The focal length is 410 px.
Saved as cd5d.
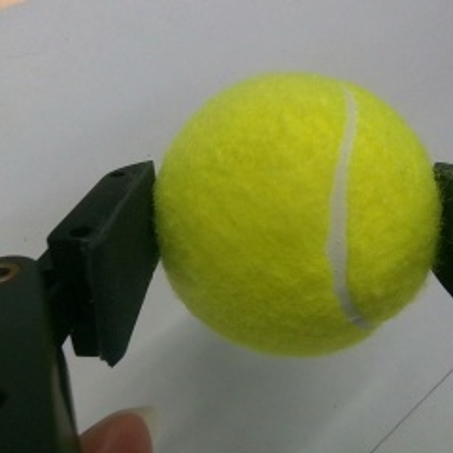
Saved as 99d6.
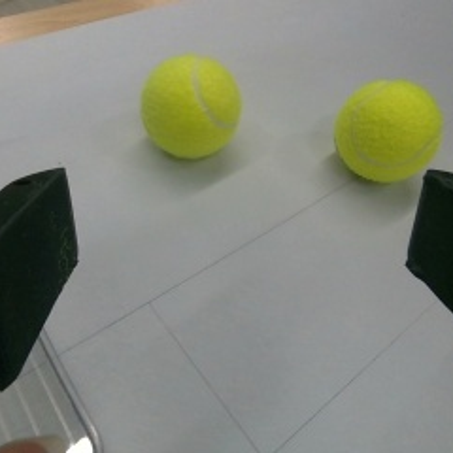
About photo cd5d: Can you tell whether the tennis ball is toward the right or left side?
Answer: right
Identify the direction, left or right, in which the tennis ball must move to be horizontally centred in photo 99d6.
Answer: left
